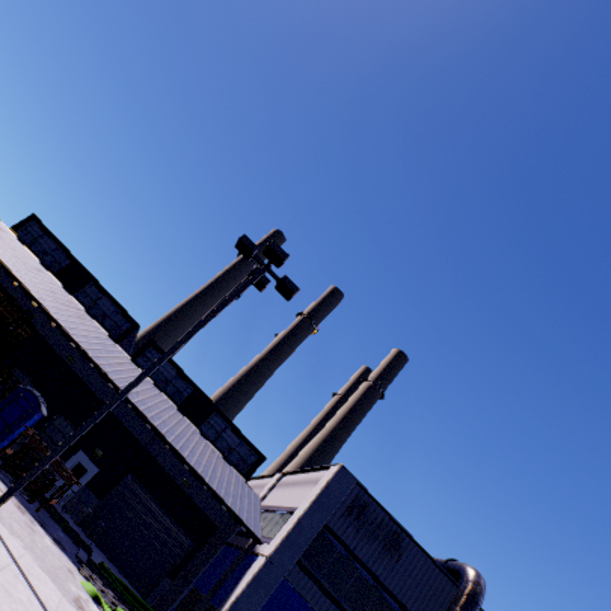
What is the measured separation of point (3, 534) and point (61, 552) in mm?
6825

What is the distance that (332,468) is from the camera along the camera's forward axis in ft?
72.5

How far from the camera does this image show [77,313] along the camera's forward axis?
24972mm

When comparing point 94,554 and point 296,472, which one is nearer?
point 94,554

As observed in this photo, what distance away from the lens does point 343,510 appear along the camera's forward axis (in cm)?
2121

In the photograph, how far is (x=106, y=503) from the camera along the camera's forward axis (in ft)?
79.1

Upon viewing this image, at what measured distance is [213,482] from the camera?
21.5m

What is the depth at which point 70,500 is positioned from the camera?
2328 centimetres

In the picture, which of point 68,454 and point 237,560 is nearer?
point 237,560

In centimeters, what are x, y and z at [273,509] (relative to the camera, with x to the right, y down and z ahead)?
(-181, 1048, 2465)

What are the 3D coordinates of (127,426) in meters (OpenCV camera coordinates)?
(-10.05, 6.78, 25.64)

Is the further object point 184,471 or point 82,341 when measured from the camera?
point 184,471

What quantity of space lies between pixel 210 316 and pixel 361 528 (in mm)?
13035

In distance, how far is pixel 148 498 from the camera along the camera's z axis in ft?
82.2

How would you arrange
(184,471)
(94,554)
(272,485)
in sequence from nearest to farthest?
(94,554) → (184,471) → (272,485)

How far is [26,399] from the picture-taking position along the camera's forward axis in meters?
19.3

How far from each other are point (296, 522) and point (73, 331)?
13.2 m

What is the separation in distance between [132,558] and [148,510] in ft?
7.87

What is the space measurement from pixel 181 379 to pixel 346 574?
15.7m

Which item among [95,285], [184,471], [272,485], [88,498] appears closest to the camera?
[88,498]

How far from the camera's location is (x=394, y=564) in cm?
2122

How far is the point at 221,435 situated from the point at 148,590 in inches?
381

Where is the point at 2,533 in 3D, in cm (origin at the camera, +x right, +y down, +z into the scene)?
(-684, 514, 989)
